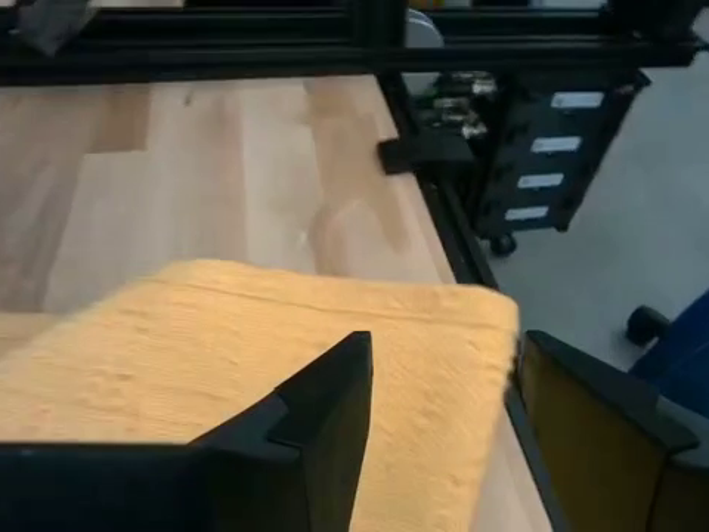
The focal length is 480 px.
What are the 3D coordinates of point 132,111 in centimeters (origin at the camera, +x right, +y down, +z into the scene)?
(-14.7, -10.2, 32.8)

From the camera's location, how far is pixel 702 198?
139.0 cm

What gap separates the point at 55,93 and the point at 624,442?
0.393 meters

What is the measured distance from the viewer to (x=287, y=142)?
0.309 m

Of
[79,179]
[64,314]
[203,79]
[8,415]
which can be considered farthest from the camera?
[203,79]

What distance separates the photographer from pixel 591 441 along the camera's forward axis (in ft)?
0.229

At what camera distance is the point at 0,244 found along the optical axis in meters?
0.245

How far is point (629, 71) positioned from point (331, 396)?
1.487 feet

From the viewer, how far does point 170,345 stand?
0.181 metres

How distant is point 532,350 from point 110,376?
14.8 centimetres

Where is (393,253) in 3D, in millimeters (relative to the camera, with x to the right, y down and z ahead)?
(21, -6, 248)

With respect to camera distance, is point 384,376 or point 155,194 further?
point 155,194

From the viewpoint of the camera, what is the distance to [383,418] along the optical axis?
15.9cm

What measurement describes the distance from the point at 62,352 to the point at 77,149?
0.551 feet

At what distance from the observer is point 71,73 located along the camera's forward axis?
345 mm

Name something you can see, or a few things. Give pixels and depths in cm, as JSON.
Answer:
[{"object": "black frame rail", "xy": [446, 222], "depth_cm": 26.9}]

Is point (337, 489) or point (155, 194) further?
point (155, 194)

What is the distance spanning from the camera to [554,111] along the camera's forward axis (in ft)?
1.361
